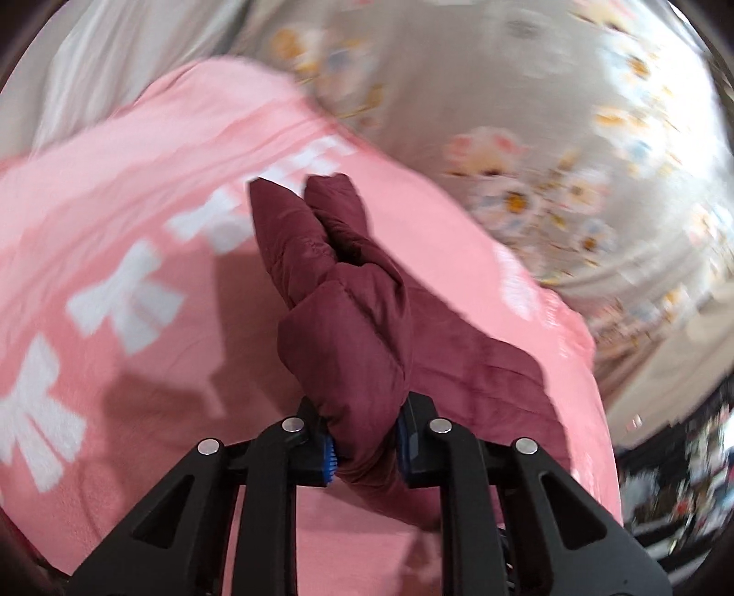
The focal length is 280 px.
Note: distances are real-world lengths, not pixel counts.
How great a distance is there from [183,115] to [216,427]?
0.551 metres

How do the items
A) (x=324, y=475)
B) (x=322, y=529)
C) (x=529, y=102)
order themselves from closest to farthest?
(x=324, y=475) < (x=322, y=529) < (x=529, y=102)

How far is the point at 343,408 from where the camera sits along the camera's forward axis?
7.9 centimetres

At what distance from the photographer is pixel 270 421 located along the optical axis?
0.676ft

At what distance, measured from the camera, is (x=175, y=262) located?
23.6cm

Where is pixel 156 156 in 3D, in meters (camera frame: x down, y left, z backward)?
(-0.213, 0.317, -0.296)

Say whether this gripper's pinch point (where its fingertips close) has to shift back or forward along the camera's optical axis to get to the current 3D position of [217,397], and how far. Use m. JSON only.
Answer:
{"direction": "forward", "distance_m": 0.062}

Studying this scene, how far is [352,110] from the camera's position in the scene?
625 mm

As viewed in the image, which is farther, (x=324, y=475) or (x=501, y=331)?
(x=501, y=331)

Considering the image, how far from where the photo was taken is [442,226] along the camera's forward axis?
64.3 cm

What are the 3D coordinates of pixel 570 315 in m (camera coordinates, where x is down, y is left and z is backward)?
(0.065, -0.734, -0.818)

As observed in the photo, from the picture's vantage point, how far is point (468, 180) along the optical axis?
27.08 inches

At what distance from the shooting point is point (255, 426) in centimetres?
19.6

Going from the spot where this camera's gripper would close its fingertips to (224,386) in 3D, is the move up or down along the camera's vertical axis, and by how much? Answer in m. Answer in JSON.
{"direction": "down", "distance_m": 0.038}

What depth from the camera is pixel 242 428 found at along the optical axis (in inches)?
7.44

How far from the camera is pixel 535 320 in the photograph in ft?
2.228

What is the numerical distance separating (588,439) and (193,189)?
1.009 meters

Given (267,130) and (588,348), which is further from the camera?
(588,348)

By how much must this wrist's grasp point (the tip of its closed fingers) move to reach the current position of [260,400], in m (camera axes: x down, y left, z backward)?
(0.051, 0.088, -0.083)

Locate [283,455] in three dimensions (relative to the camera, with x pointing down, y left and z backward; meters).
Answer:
(0.040, 0.021, -0.061)

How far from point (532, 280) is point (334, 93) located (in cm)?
84.4

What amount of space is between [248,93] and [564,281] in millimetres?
1065

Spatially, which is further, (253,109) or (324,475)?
(253,109)

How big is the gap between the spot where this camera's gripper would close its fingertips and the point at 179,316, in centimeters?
18.6

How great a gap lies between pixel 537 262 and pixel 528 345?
379 mm

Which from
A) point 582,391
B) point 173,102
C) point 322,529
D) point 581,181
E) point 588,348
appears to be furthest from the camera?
point 588,348

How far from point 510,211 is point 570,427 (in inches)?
23.97
